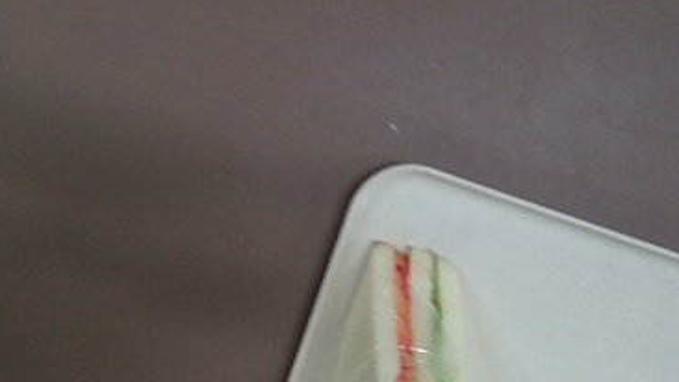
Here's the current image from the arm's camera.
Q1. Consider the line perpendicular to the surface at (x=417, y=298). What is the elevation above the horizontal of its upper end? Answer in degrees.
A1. 52°

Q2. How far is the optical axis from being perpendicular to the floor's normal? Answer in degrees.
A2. 84°

